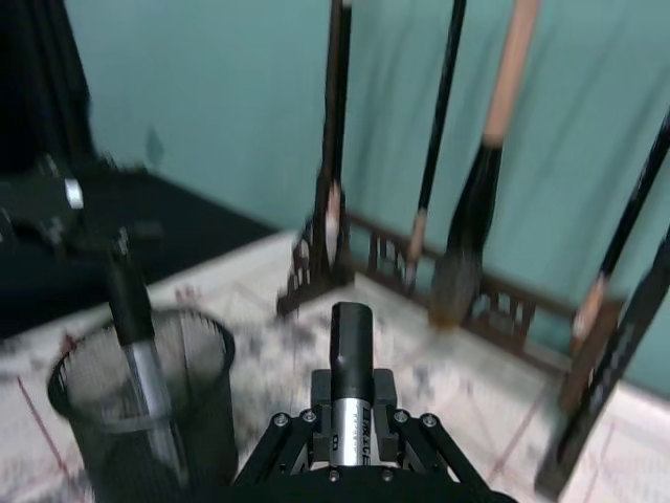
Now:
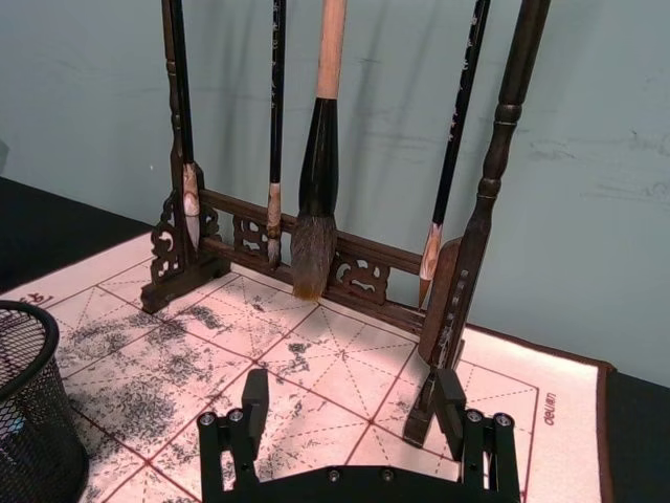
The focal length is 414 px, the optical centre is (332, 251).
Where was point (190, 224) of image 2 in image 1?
[328, 242]
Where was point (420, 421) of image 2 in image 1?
[556, 474]
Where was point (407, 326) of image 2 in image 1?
[548, 368]
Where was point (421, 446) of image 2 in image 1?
[556, 499]
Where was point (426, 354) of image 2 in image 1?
[570, 406]
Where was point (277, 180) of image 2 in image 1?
[425, 211]
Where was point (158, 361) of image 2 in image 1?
[293, 364]
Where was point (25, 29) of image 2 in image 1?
[191, 47]
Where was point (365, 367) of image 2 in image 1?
[495, 404]
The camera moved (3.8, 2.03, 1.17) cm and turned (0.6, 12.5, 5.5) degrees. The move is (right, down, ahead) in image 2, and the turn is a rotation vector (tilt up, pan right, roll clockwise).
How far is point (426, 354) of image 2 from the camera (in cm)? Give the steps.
In image 1: (570, 406)
Lens distortion: small
With the camera's turn undone = (570, 406) rotated by (-0.6, -12.5, -5.5) degrees = (475, 379)
Parallax in x = 475 - 426 = 49 px
Pixels from centre = 475 - 332 = 143 px
Depth = (focal length · move right - pixels from centre · move ahead) / parallax = (414 · 3.8 - 143 · 1.17) / 49 = (1573.2 - 167.31) / 49 = 1405.89 / 49 = 28.7 cm
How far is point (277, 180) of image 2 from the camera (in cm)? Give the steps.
In image 1: (425, 211)
Lens distortion: small
With the camera's turn undone = (425, 211) rotated by (-0.6, -12.5, -5.5) degrees = (329, 212)
Parallax in x = 329 - 277 = 52 px
Pixels from centre = 329 - 332 = -3 px
Depth = (focal length · move right - pixels from centre · move ahead) / parallax = (414 · 3.8 - (-3) · 1.17) / 52 = (1573.2 - (-3.51)) / 52 = 1576.71 / 52 = 30.3 cm
